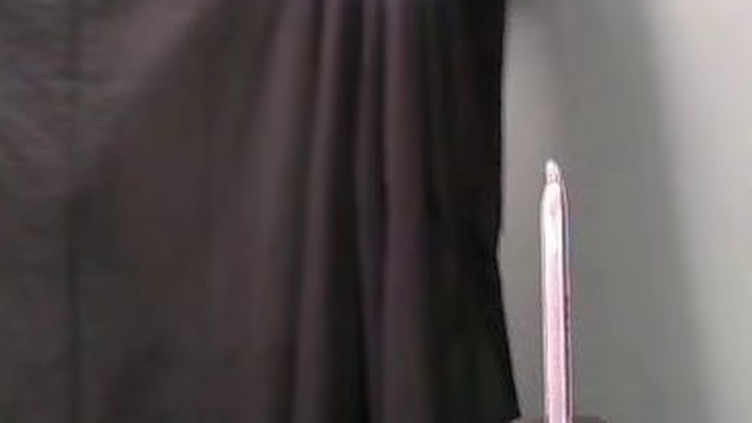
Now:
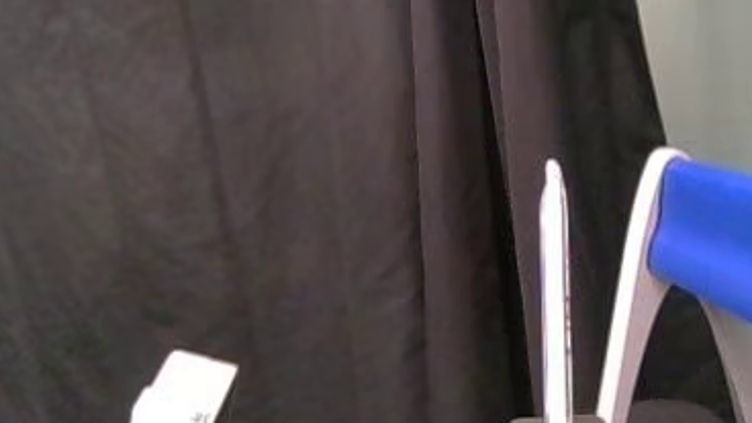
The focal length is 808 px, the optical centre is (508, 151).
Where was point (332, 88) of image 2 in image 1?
[211, 369]
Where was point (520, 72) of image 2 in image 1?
[398, 384]
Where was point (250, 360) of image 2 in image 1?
out of view
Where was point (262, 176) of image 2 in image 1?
out of view
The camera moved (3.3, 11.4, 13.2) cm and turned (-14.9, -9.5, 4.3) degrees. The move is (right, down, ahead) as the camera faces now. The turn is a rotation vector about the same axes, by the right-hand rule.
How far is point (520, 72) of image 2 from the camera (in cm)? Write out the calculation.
Same point in image 1: (398, 384)
Lens distortion: small
Corrected for the turn = (398, 384) rotated by (14.9, 9.5, -4.3) degrees = (544, 169)
Parallax in y = 169 - 72 = 97 px
Pixels from centre = 169 - 151 = 18 px
Depth = (focal length * move down - pixels from centre * move ahead) / parallax = (808 * 11.4 - 18 * 13.2) / 97 = (9211.2 - 237.6) / 97 = 8973.6 / 97 = 92.5 cm
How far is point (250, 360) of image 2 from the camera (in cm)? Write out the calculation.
Same point in image 1: out of view, so can't triangulate
Estimated depth ≈ 122.5 cm
